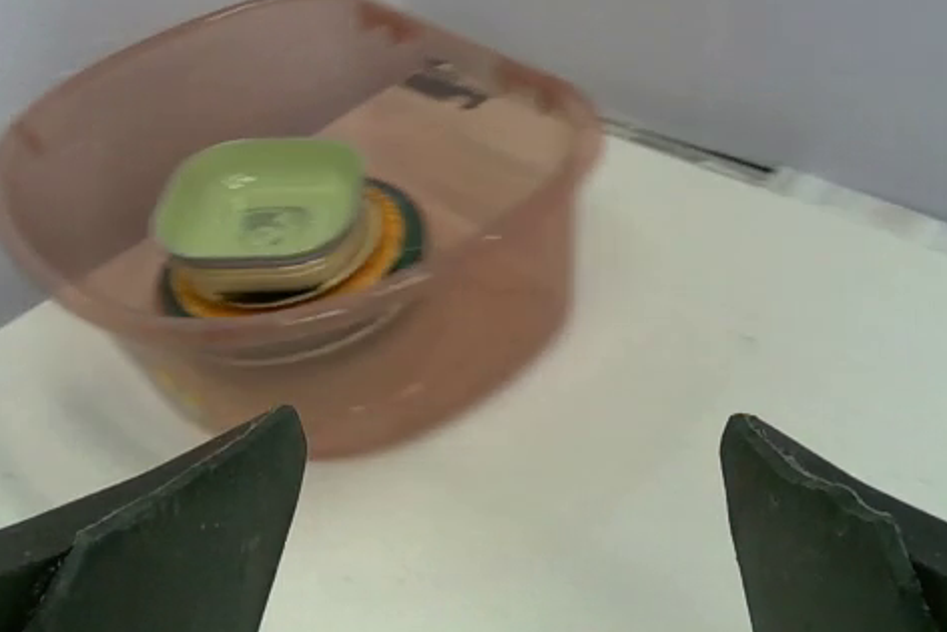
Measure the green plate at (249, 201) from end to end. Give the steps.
Physical size ~ 14.5 cm
Opposite edges: (160, 206), (360, 196)
Apparent size = sqrt((360 - 160)**2 + (206 - 196)**2) = 200 px
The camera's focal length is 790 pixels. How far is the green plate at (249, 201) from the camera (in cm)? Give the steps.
Distance from the camera = focal length * physical size / apparent size = 790 * 14.5 / 200 = 57.3 cm
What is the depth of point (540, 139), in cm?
77.4
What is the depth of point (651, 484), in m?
0.49
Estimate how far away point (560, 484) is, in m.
0.50
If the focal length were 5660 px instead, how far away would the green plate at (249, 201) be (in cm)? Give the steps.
Distance from the camera = focal length * physical size / apparent size = 5660 * 14.5 / 200 = 410.4 cm
